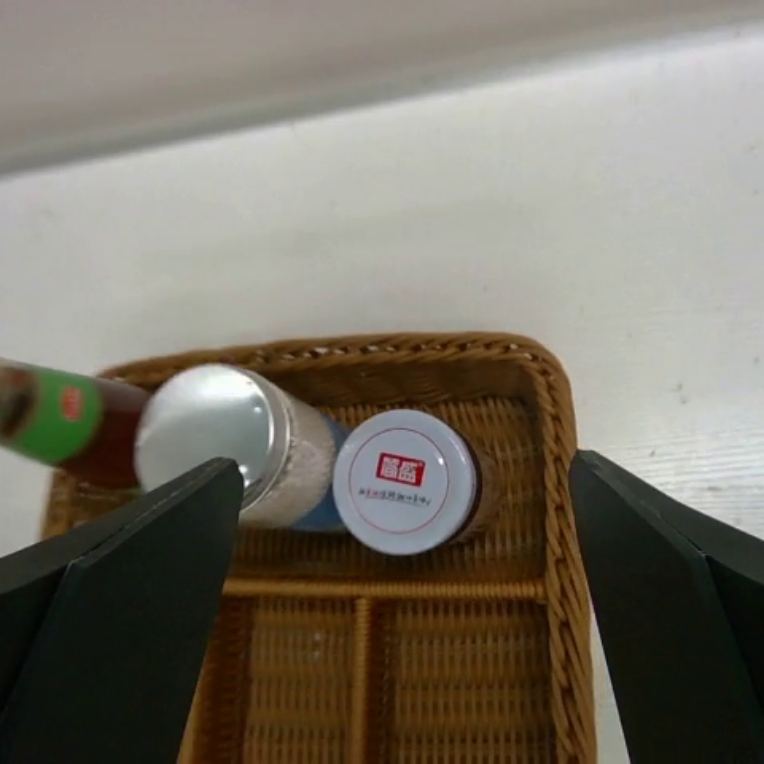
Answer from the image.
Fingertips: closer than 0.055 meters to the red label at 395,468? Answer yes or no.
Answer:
No
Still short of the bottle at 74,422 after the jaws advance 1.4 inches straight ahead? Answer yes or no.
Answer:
Yes
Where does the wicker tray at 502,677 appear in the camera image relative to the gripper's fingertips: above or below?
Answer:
Below
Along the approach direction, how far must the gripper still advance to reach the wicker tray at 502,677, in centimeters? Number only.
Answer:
1
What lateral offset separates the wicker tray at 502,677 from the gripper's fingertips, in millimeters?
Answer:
45 to the right
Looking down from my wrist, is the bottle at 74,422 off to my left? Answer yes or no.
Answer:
Yes
